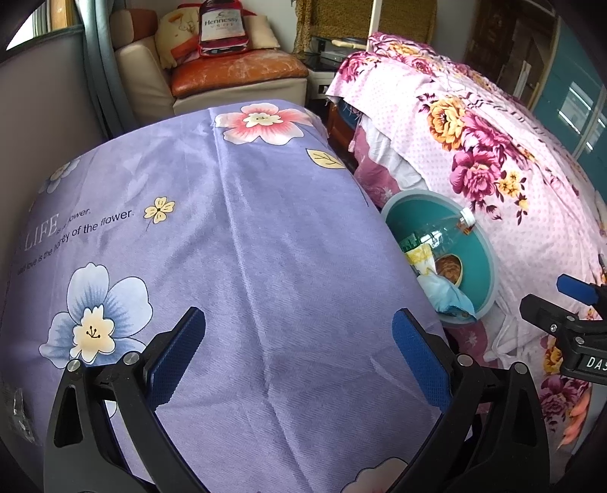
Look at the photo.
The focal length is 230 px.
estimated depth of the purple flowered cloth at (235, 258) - 0.209m
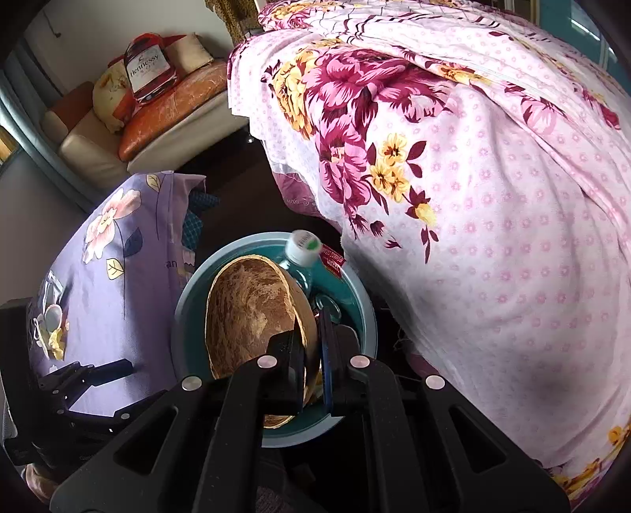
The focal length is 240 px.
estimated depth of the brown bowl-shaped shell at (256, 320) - 0.156m
